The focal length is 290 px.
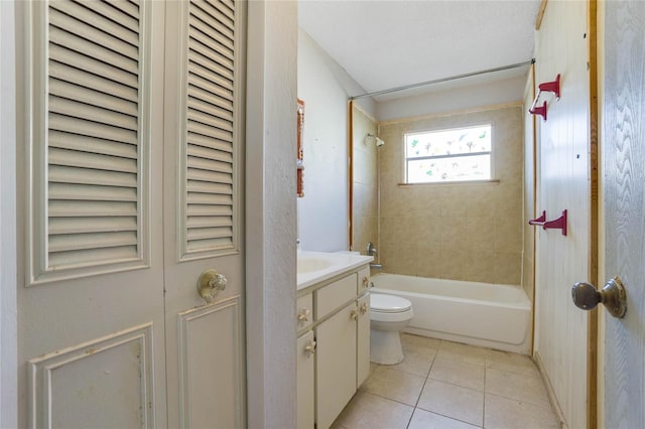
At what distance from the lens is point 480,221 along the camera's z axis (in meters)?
3.12

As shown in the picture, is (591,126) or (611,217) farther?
(591,126)

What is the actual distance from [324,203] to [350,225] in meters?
0.53

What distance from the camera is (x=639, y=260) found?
1.74ft

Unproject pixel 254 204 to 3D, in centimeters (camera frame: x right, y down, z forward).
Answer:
(-21, -3, 88)

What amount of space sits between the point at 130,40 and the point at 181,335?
0.69 metres

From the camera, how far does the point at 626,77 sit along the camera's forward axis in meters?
0.59

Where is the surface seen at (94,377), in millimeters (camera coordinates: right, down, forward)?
(-459, 328, 578)

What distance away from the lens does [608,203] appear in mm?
717

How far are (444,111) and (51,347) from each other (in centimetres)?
362

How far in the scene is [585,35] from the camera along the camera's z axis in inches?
40.8

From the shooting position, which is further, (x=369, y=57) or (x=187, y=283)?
(x=369, y=57)

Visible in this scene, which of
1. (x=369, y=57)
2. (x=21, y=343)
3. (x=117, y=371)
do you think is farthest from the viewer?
(x=369, y=57)

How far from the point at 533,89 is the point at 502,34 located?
494 mm

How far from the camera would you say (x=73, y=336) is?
1.78ft

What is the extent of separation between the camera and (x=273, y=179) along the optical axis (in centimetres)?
91

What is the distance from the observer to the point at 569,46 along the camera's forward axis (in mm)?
1229

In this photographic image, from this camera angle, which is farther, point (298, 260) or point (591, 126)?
point (298, 260)

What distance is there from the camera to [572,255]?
1.20m

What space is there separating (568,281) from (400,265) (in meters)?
2.24

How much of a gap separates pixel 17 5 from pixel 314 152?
1928 mm

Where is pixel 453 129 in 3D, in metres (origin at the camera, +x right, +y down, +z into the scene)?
(1.48, -0.96, 3.25)

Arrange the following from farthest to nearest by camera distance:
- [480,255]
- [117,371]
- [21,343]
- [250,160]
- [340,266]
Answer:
[480,255], [340,266], [250,160], [117,371], [21,343]
